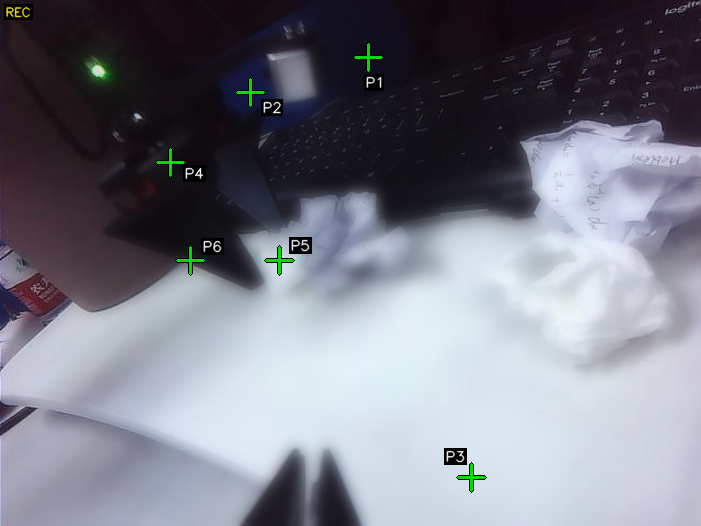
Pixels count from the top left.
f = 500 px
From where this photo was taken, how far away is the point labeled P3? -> roughly 17 cm
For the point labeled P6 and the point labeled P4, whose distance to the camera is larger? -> the point labeled P6
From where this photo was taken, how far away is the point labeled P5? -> roughly 31 cm
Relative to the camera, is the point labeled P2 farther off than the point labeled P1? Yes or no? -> yes
